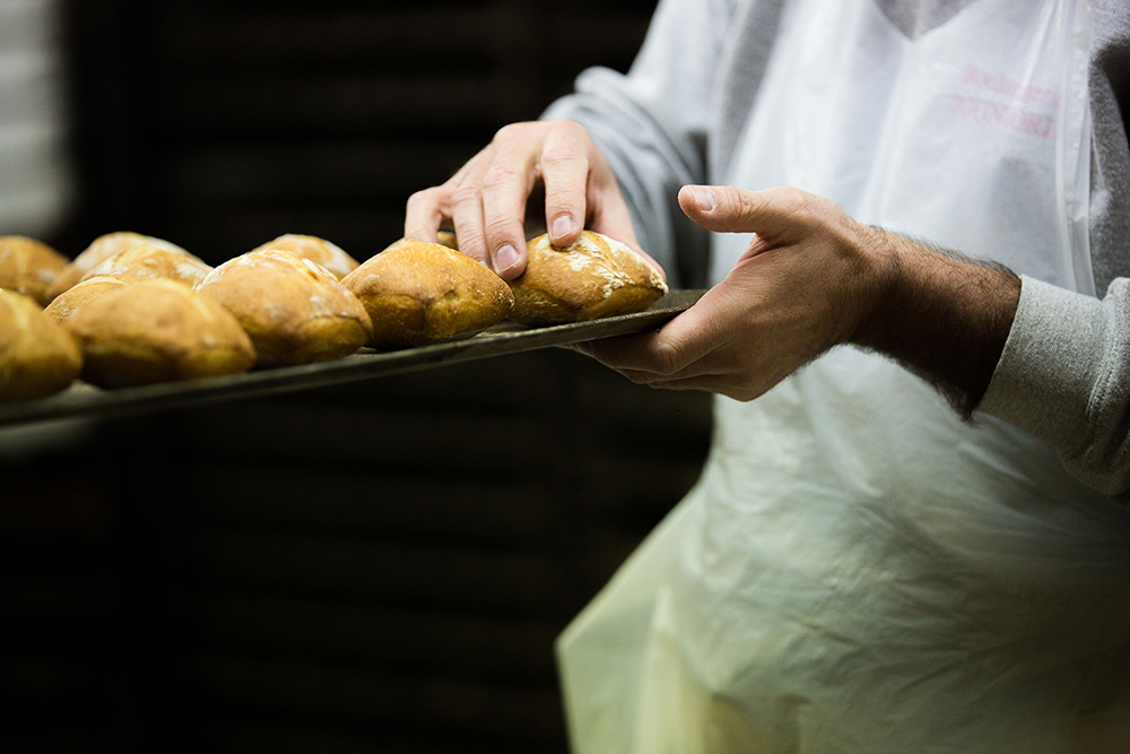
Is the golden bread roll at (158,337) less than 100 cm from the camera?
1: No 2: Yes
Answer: 2
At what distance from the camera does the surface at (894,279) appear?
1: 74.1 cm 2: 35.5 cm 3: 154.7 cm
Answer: 1
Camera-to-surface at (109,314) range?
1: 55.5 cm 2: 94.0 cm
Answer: 1
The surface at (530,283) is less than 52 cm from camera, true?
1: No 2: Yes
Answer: 1
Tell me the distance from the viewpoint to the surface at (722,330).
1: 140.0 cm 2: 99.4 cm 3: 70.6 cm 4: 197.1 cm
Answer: 3
